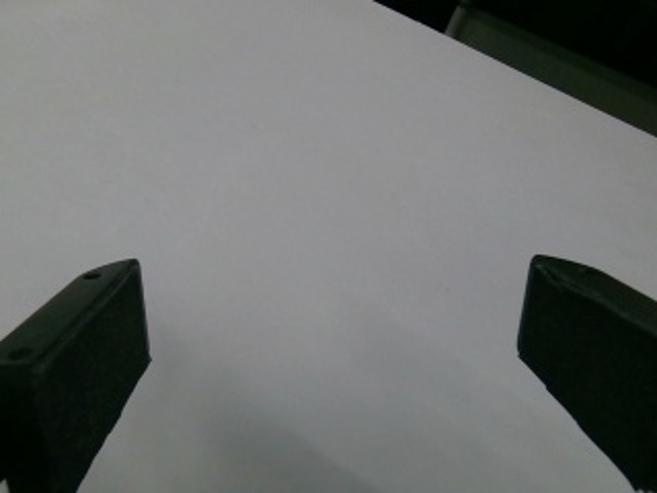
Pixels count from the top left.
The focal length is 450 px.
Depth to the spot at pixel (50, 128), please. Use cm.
18.2cm

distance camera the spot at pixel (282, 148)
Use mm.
221mm

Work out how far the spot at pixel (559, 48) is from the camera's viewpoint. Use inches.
61.7in

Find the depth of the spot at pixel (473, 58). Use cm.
38.6cm

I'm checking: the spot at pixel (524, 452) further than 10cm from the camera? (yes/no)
Yes

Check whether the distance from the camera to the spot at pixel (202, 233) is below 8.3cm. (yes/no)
No

